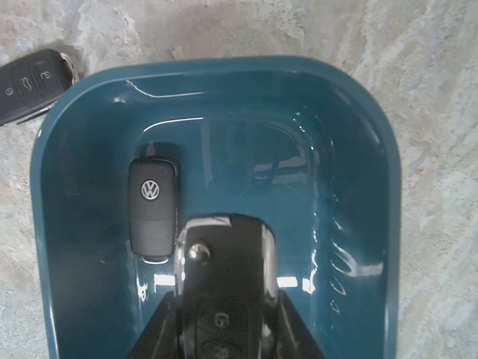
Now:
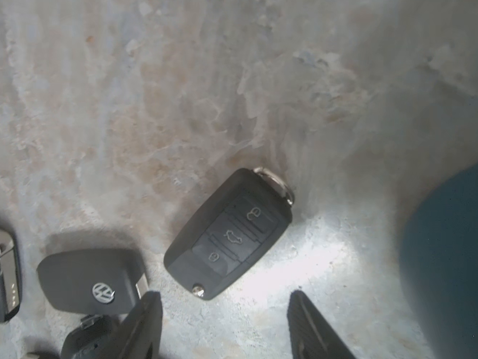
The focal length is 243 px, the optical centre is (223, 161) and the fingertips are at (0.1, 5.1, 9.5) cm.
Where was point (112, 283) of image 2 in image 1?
out of view
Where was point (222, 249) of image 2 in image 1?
[16, 88]
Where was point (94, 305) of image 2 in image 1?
out of view
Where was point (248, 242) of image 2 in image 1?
[35, 92]
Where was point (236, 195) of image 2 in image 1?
[39, 58]
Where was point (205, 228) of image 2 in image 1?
[11, 69]
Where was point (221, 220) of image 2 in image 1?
[23, 68]
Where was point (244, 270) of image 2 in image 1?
[26, 112]
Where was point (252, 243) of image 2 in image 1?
[37, 94]
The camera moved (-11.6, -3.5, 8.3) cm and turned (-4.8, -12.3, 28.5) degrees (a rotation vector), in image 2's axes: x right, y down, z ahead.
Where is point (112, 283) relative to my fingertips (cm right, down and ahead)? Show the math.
Match in image 1: out of view, so can't triangulate
Depth by eye ≈ 13.5 cm
Right of the camera ≈ -6.2 cm
Down from the camera ≈ 6.3 cm
Offset = (right, down, depth) - fingertips = (-6.2, 6.3, 13.5) - (0.1, 5.1, 9.5) = (-6.3, 1.2, 4.0) cm
Would closing now pinch that exact spot? no
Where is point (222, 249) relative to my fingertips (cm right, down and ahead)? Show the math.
Match in image 1: (16, 88)
Lens distortion: small
Without the rotation = (16, 88) rotated by (4.8, 12.3, -28.5) degrees = (78, 161)
Shift in x = 78 - 222 = -144 px
Pixels from centre = 78 - 223 = -145 px
Depth = (focal length * move right - pixels from centre * move ahead) / shift = (243 * (-11.6) - (-145) * 8.3) / (-144) = (-2818.8 - (-1203.5)) / (-144) = -1615.3 / (-144) = 11.2 cm
Right of the camera ≈ 0.0 cm
Down from the camera ≈ 3.8 cm
Offset = (right, down, depth) - fingertips = (0.0, 3.8, 11.2) - (0.1, 5.1, 9.5) = (-0.1, -1.3, 1.7) cm
Would closing now pinch that exact spot? no
